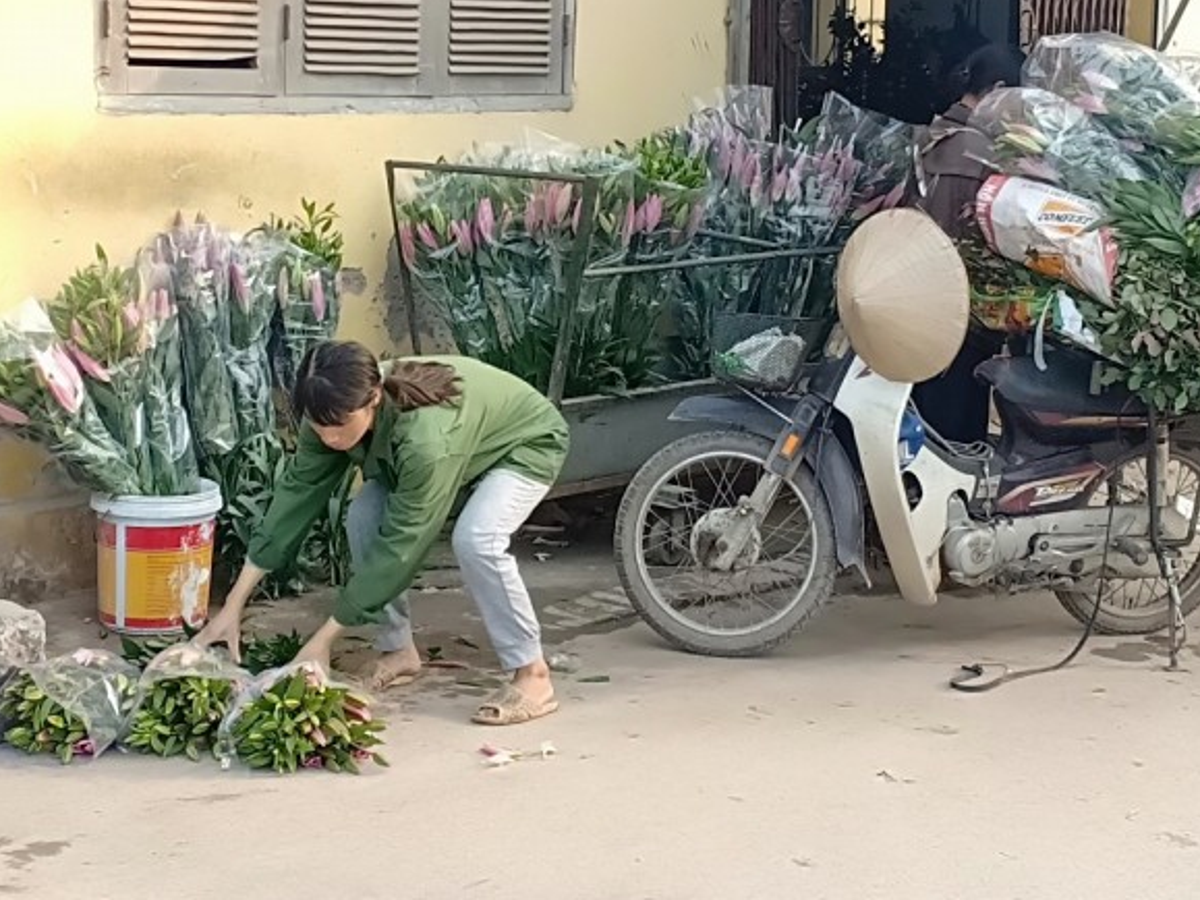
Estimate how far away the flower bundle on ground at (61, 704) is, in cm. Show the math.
Edges: (0, 704), (134, 704)
True size: about 32.7 cm
Apparent size = 134 - 0 = 134 px
Focal length: about 1970 px
Distance = focal length * true size / apparent size = 1970 * 32.7 / 134 = 480.7 cm
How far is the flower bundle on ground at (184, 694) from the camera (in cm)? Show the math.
Edges: (192, 642), (155, 756)
True size: about 29.3 cm
Apparent size = sqrt((192 - 155)^2 + (756 - 642)^2) = 120 px
Distance = focal length * true size / apparent size = 1970 * 29.3 / 120 = 481.0 cm
